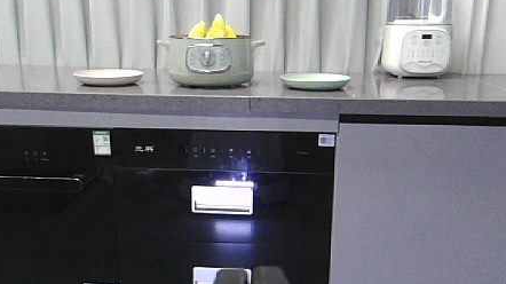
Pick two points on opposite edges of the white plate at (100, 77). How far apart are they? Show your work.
Actual span ≈ 17.6 cm
Edges: (76, 77), (141, 77)
Apparent span = 141 − 76 = 65 px
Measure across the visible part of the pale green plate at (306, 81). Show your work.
Actual span ≈ 18.1 cm
Edges: (282, 81), (349, 81)
Apparent span = 349 − 282 = 67 px
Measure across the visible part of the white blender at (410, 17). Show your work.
Actual span ≈ 21.0 cm
Edges: (387, 16), (451, 19)
Apparent span = √((451 − 387)² + (19 − 16)²) = 64 px
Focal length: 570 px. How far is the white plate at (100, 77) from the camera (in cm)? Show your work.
Distance from the camera = focal length × actual span ÷ apparent span = 570 × 17.6 ÷ 65 = 154.3 cm
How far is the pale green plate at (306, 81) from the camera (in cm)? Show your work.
Distance from the camera = focal length × actual span ÷ apparent span = 570 × 18.1 ÷ 67 = 154.0 cm
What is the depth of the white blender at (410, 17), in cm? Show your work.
Distance from the camera = focal length × actual span ÷ apparent span = 570 × 21.0 ÷ 64 = 187.0 cm
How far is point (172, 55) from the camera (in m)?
1.567
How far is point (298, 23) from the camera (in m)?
1.992
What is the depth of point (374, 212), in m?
1.488
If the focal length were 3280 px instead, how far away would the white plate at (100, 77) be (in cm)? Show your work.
Distance from the camera = focal length × actual span ÷ apparent span = 3280 × 17.6 ÷ 65 = 888.1 cm
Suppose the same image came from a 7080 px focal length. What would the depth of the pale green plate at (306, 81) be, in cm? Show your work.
Distance from the camera = focal length × actual span ÷ apparent span = 7080 × 18.1 ÷ 67 = 1912.7 cm
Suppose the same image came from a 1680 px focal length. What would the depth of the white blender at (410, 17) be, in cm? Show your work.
Distance from the camera = focal length × actual span ÷ apparent span = 1680 × 21.0 ÷ 64 = 551.2 cm
